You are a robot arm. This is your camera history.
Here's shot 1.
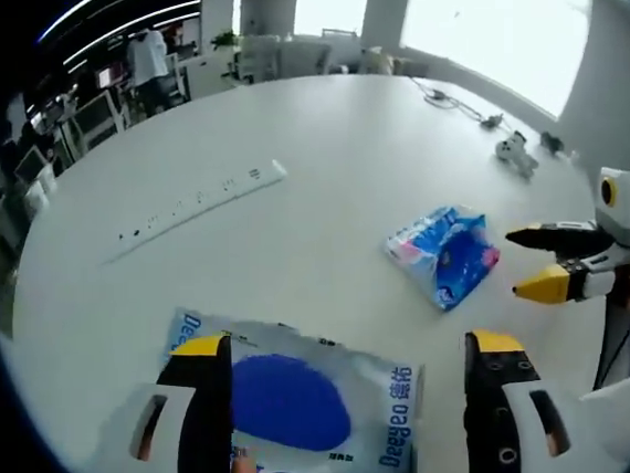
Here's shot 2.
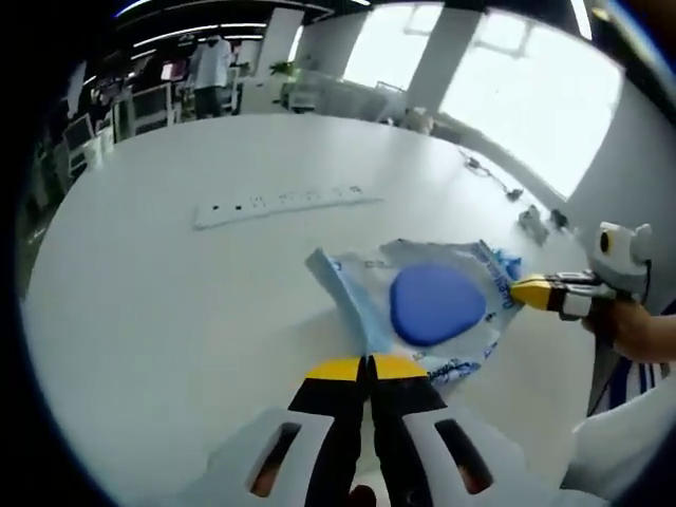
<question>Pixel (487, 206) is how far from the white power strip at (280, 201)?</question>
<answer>0.563 m</answer>
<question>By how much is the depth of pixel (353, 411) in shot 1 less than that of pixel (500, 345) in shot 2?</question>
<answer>0.092 m</answer>
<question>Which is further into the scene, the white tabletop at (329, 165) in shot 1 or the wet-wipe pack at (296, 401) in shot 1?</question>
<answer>the white tabletop</answer>
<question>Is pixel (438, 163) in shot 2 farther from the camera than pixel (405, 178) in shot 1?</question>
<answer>yes</answer>
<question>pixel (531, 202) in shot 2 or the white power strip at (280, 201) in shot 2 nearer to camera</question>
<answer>the white power strip at (280, 201) in shot 2</answer>
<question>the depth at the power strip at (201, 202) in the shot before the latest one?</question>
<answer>0.297 m</answer>
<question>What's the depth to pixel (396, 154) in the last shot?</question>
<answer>0.605 m</answer>
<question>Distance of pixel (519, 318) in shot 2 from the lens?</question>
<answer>0.283 m</answer>
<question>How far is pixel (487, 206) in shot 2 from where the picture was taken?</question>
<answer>0.570 m</answer>
